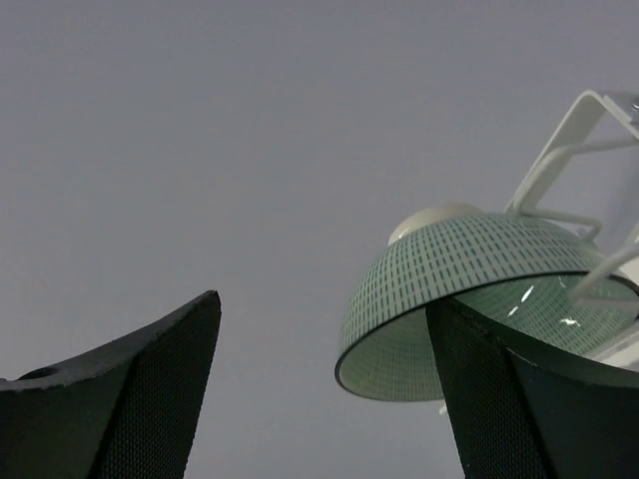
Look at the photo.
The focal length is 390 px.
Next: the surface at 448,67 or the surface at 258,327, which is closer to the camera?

surface at 448,67

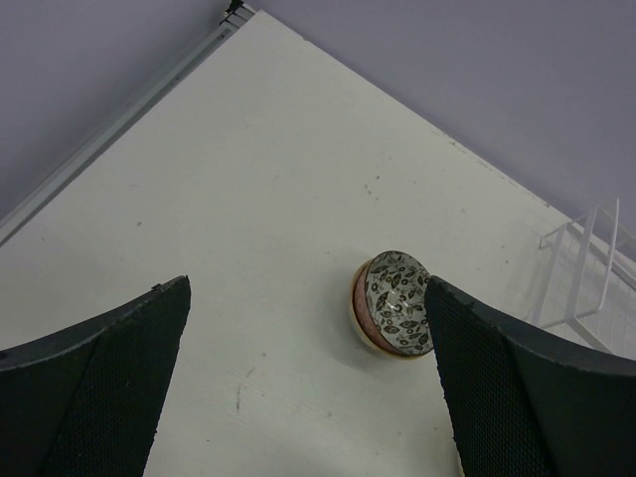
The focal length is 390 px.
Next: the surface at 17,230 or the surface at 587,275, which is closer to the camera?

surface at 17,230

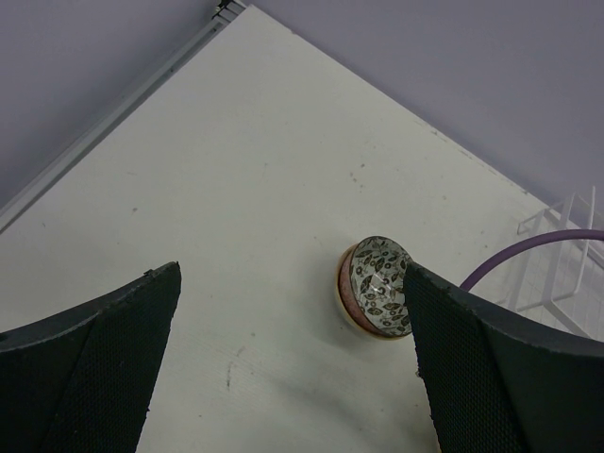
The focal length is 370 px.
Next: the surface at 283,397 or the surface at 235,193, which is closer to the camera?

surface at 283,397

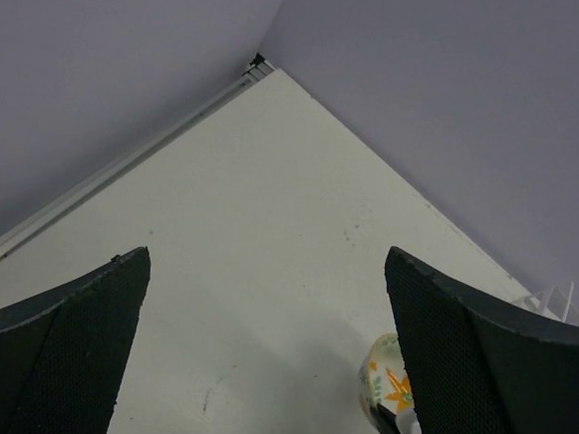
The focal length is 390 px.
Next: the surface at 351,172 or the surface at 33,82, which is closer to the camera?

surface at 33,82

